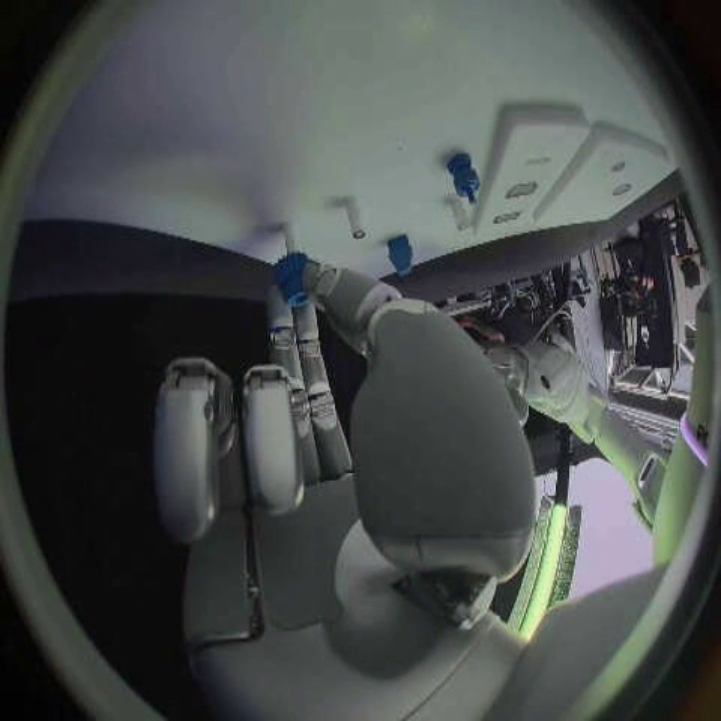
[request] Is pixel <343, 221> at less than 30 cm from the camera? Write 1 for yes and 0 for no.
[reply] 1
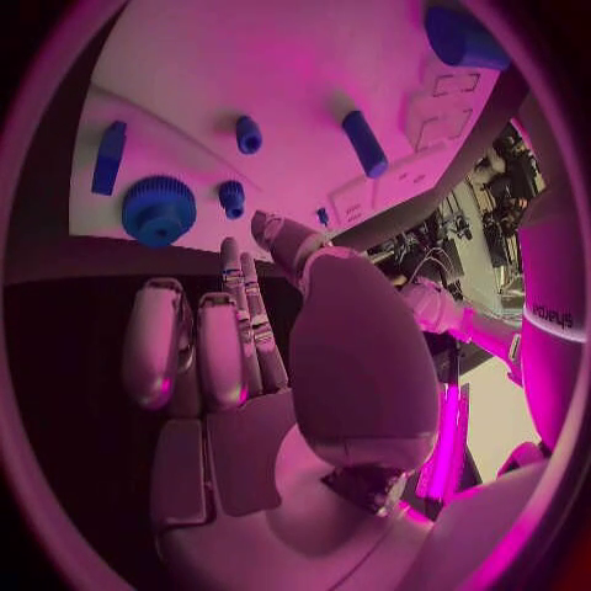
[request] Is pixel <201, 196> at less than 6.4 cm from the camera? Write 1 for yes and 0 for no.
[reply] 0
